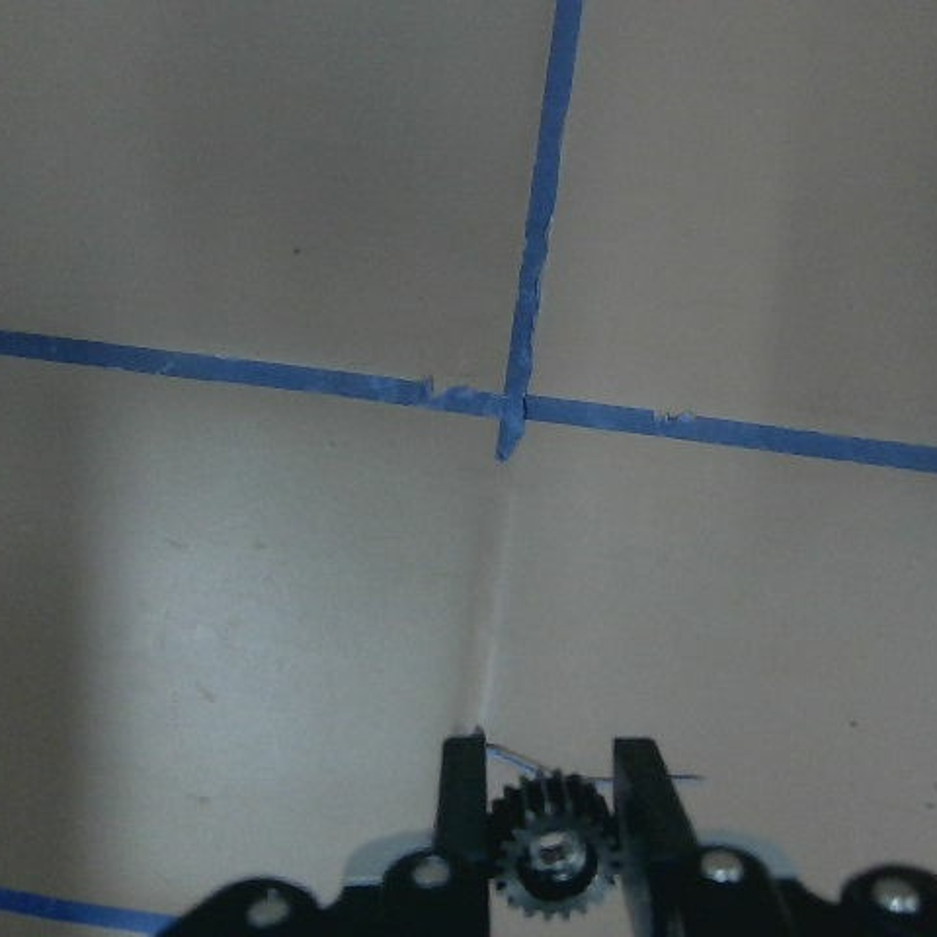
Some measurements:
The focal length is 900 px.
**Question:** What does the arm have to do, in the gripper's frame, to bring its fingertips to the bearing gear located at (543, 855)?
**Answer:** left: 2 millimeters; down: 6 millimeters; back: 8 millimeters

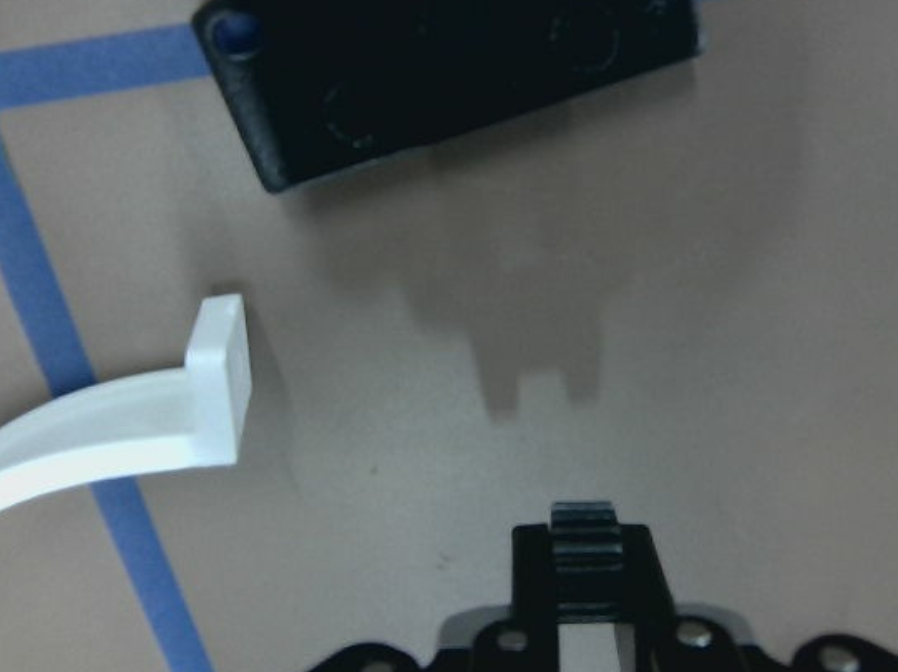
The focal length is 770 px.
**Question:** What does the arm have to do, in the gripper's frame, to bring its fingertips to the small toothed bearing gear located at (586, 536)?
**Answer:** right: 0 millimeters; up: 12 millimeters; back: 11 millimeters

